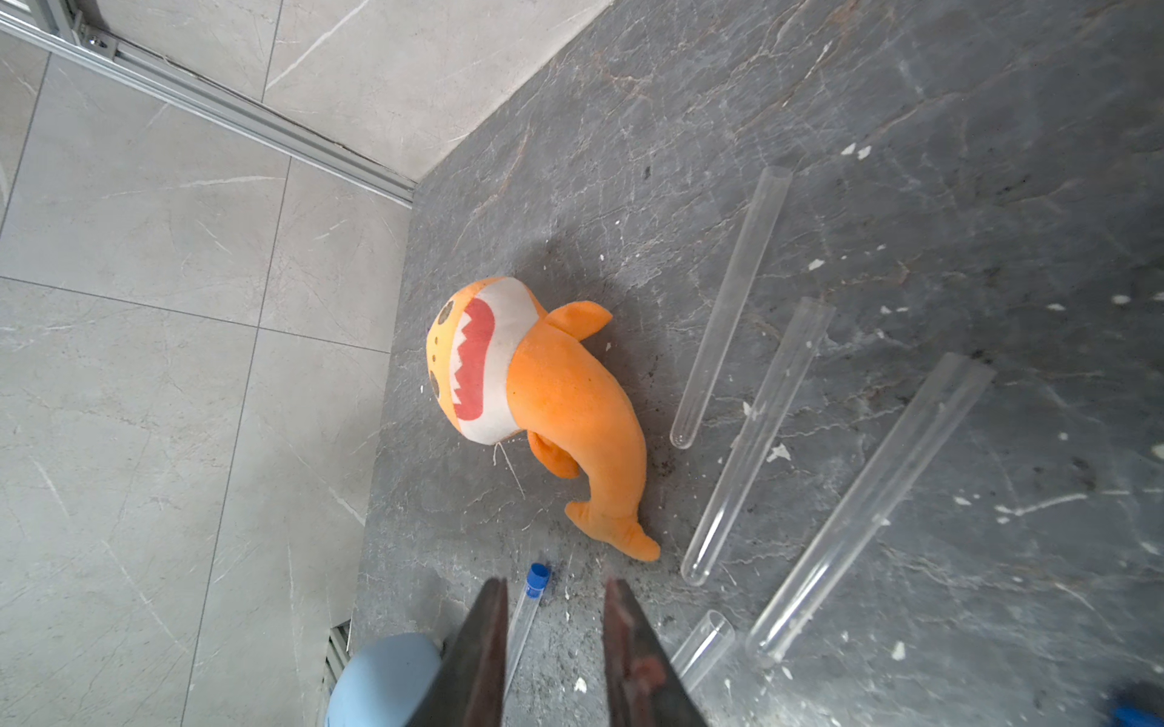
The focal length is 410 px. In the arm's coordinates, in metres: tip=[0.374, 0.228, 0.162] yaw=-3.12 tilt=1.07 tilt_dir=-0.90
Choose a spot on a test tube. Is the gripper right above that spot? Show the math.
Test tube: pixel (770, 195)
Going straight down, the gripper lands at: (799, 552)
Offset right in the image ≈ 0.018 m, after correcting for the viewing angle (in raw pixels, the point is left of the landing spot)
Offset up in the image ≈ 0.165 m
Image right, in the arm's axes = (cos(yaw), sin(yaw)) = (cos(-3.12), sin(-3.12)) = (-1.000, -0.022)
Image up, in the arm's axes = (-sin(yaw), cos(yaw)) = (0.022, -1.000)
Move = offset right × image right + offset up × image up = 0.018 × (-1.000, -0.022) + 0.165 × (0.022, -1.000) = (-0.014, -0.165) m
Target = tip + move = (0.374, 0.228) + (-0.014, -0.165) = (0.360, 0.063) m
Distance to move = √((-0.014)² + (-0.165)²) = 0.166 m
Lined up (within 0.02 m)? 0.166 ≥ 0.02, so no
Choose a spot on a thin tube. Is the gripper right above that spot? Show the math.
Thin tube: pixel (814, 314)
Going straight down, the gripper lands at: (799, 552)
Offset right in the image ≈ 0.026 m
Offset up in the image ≈ 0.100 m
Image right, in the arm's axes = (cos(yaw), sin(yaw)) = (cos(-3.12), sin(-3.12)) = (-1.000, -0.022)
Image up, in the arm's axes = (-sin(yaw), cos(yaw)) = (0.022, -1.000)
Move = offset right × image right + offset up × image up = 0.026 × (-1.000, -0.022) + 0.100 × (0.022, -1.000) = (-0.024, -0.101) m
Target = tip + move = (0.374, 0.228) + (-0.024, -0.101) = (0.350, 0.127) m
Distance to move = √((-0.024)² + (-0.101)²) = 0.104 m
Lined up (within 0.02 m)? 0.104 ≥ 0.02, so no
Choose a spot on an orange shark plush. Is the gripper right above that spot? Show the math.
Orange shark plush: pixel (515, 377)
Going straight down, the gripper lands at: (799, 552)
Offset right in the image ≈ -0.128 m
Offset up in the image ≈ 0.091 m
Image right, in the arm's axes = (cos(yaw), sin(yaw)) = (cos(-3.12), sin(-3.12)) = (-1.000, -0.022)
Image up, in the arm's axes = (-sin(yaw), cos(yaw)) = (0.022, -1.000)
Move = offset right × image right + offset up × image up = -0.128 × (-1.000, -0.022) + 0.091 × (0.022, -1.000) = (0.130, -0.088) m
Target = tip + move = (0.374, 0.228) + (0.130, -0.088) = (0.504, 0.140) m
Distance to move = √(0.130² + (-0.088)²) = 0.157 m
Lined up (within 0.02 m)? 0.157 ≥ 0.02, so no
